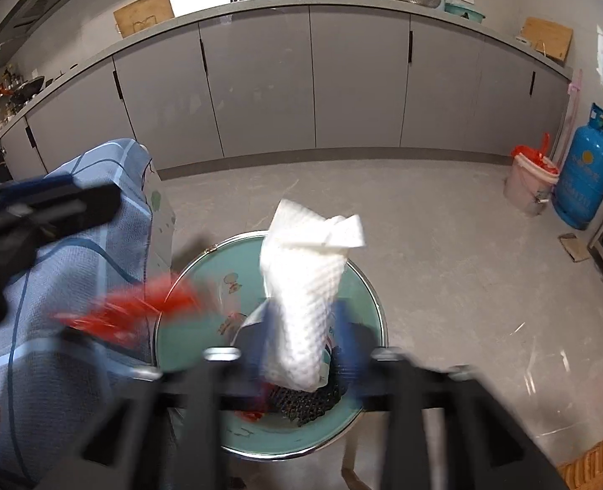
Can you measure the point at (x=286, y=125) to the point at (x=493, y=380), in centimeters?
Looks like 117.0 cm.
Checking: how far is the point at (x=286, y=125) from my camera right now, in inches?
It's about 40.1 in away.
